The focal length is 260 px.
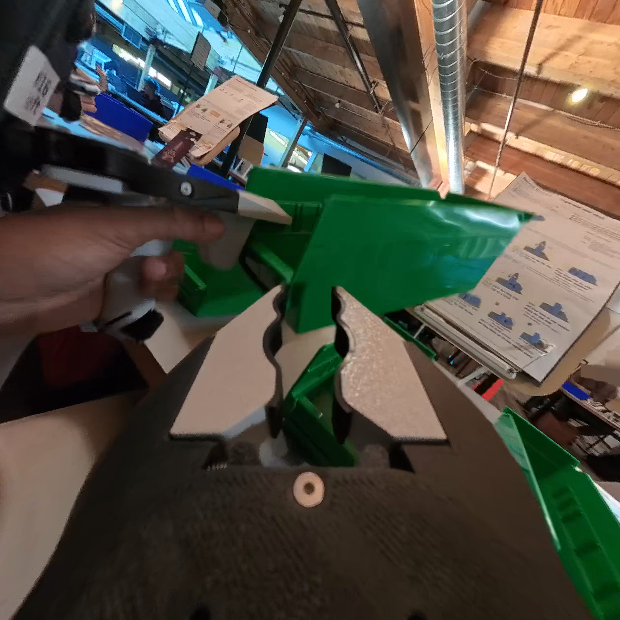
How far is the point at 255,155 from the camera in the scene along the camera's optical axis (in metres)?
2.60

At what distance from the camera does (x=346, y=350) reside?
100mm

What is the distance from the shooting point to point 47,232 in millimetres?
126

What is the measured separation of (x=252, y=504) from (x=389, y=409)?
0.04 meters

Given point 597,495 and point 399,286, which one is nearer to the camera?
point 399,286

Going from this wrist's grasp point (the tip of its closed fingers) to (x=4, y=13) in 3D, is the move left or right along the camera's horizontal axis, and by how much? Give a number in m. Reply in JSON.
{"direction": "left", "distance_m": 0.124}

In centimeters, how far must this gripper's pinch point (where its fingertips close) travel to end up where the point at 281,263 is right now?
4.5

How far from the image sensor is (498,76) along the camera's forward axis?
3280mm

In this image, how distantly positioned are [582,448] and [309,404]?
5733 millimetres

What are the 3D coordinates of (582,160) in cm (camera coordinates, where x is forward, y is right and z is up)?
(327.0, 342.5, 188.6)

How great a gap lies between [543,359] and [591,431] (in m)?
4.55

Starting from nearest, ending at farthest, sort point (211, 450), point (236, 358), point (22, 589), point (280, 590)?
point (280, 590), point (211, 450), point (236, 358), point (22, 589)

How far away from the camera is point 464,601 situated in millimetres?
38

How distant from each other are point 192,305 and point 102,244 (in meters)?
0.21

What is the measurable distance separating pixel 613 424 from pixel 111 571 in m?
4.83

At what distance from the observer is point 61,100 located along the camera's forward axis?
72.4 centimetres

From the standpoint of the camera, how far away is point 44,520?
208mm

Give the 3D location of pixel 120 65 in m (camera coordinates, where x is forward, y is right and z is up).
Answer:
(4.308, -3.142, 4.056)

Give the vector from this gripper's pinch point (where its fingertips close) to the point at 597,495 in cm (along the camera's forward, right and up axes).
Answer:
(15.2, 33.7, -23.1)

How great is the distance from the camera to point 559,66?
242.9 centimetres

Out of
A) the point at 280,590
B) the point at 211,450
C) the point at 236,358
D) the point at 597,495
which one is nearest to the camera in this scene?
the point at 280,590

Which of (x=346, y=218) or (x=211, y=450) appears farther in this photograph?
(x=346, y=218)

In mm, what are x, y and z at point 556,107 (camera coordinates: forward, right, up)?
(3296, 3128, 2563)

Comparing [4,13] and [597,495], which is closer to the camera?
[4,13]

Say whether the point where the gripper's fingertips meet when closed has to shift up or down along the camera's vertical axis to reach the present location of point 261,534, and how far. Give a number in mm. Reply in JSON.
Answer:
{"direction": "down", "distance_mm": 53}

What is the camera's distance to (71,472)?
240mm

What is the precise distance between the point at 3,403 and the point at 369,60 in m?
6.03
